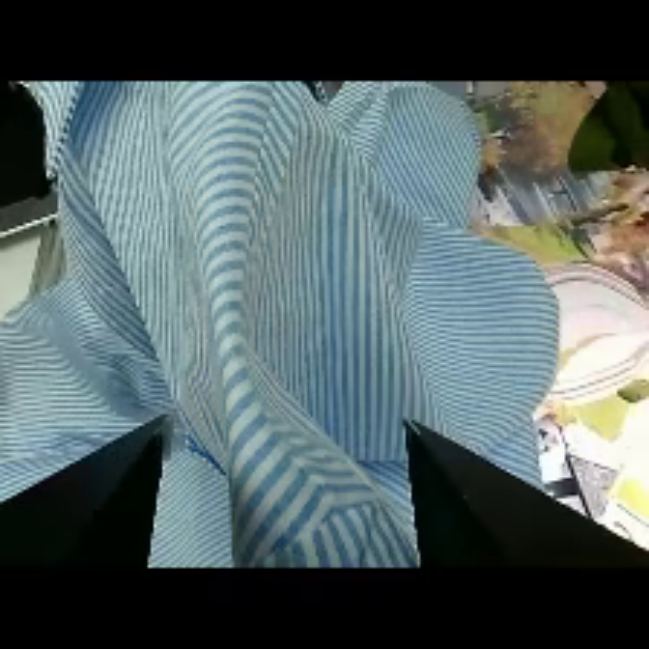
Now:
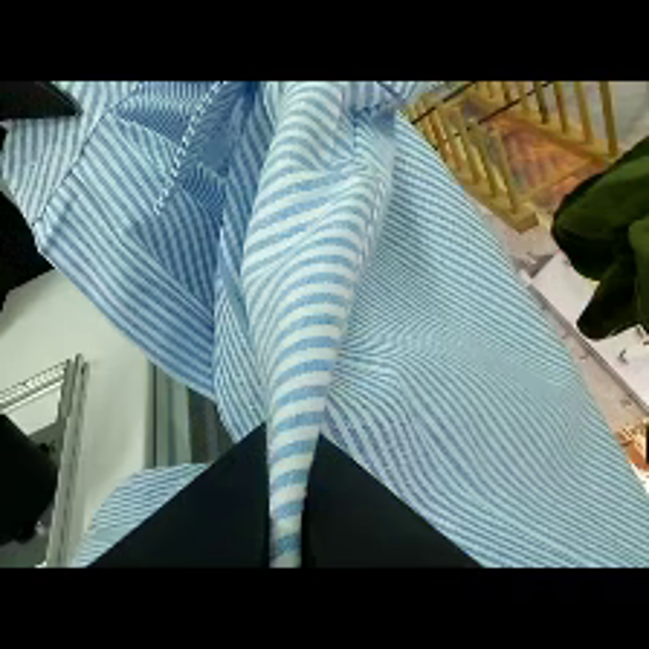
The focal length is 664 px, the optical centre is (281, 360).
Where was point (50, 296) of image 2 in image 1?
out of view
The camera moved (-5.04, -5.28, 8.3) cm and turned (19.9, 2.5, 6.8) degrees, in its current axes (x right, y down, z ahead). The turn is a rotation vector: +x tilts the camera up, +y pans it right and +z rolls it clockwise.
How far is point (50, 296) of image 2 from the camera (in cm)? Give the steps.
Same point in image 1: out of view, so can't triangulate
Depth ~ 108.0 cm
